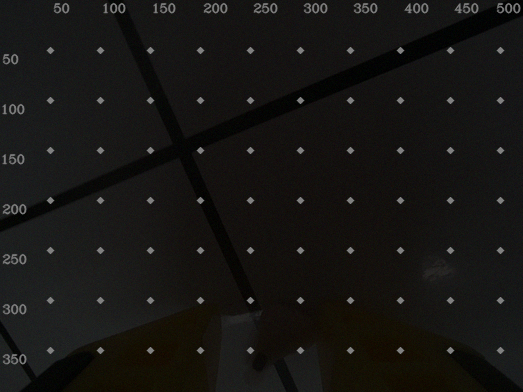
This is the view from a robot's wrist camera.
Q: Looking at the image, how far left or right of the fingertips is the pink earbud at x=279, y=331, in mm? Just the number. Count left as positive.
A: -3
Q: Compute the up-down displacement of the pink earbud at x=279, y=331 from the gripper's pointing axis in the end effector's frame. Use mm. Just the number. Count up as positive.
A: -4
